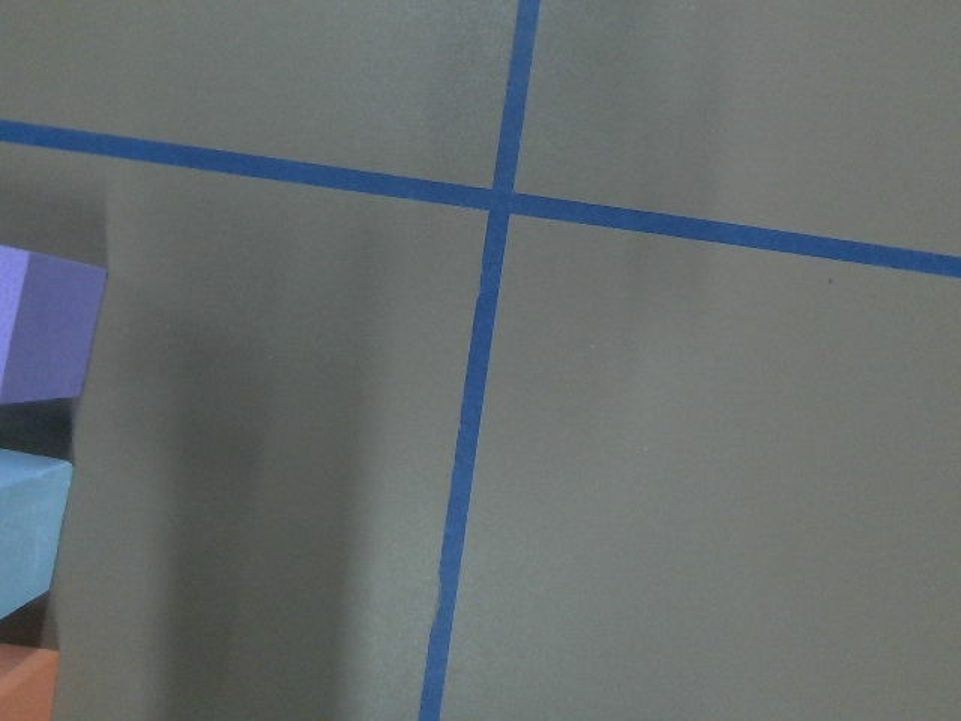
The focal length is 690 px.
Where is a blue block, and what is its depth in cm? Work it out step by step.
Position in the image: (30, 526)
Edge pixels: (36, 455), (36, 600)
Size in pixels = 600 - 455 = 145 px
True size: about 6.6 cm
Distance from the camera = focal length * true size / size in pixels = 690 * 6.6 / 145 = 31.4 cm
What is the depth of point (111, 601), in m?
0.33
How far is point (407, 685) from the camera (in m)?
0.33
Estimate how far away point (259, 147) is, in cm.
32.5
